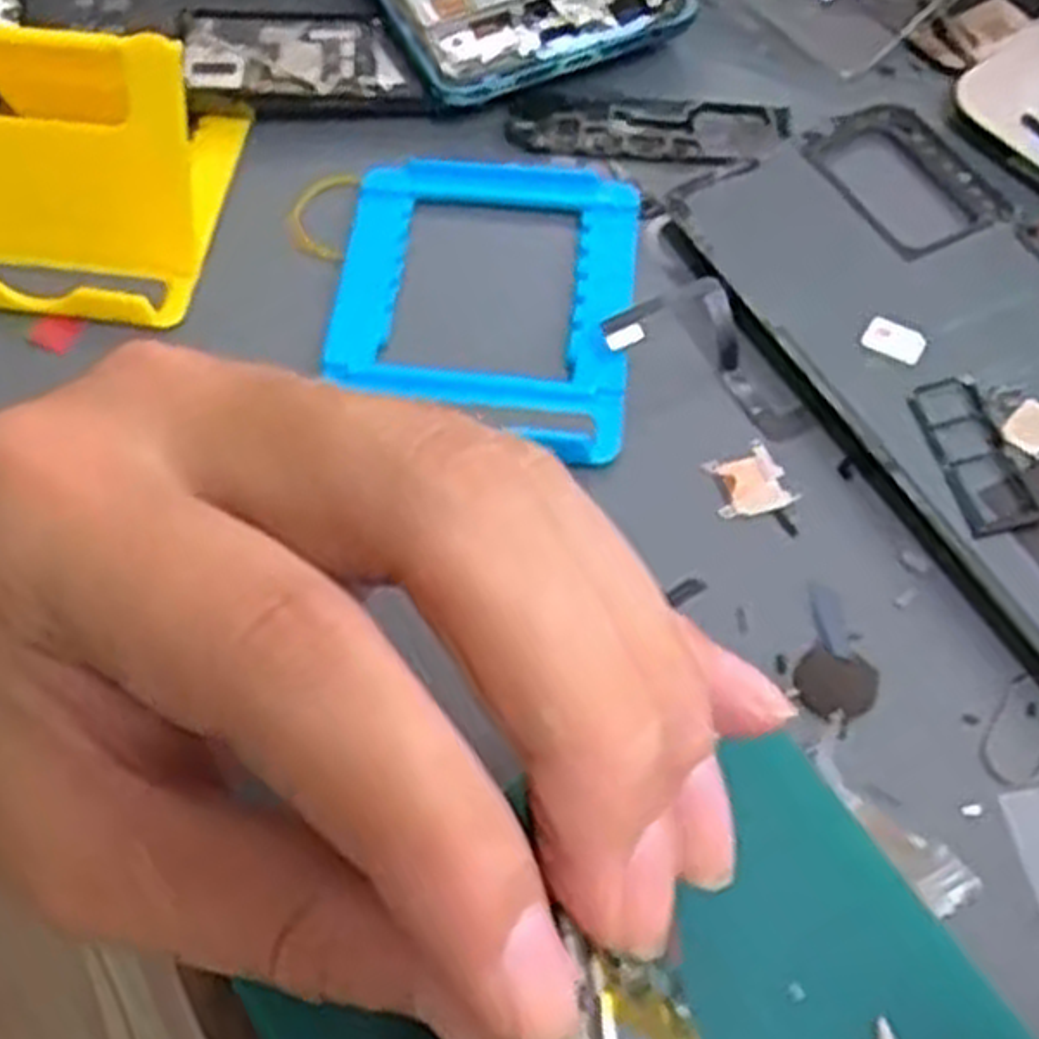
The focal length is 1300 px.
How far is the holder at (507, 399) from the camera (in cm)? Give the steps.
Opposite edges: (332, 303), (633, 303)
Physical size: about 7.2 cm
Size in the image = 633 - 332 = 301 px
Distance = focal length * physical size / size in the image = 1300 * 7.2 / 301 = 31.1 cm
